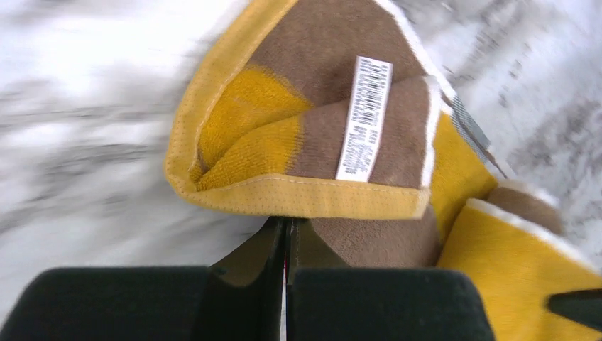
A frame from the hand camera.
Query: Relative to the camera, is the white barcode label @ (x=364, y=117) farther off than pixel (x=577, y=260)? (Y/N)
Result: N.
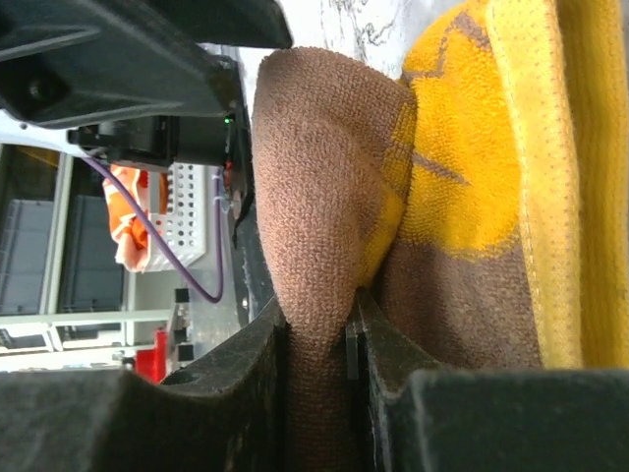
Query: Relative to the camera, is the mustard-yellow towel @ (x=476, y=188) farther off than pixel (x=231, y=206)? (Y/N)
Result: N.
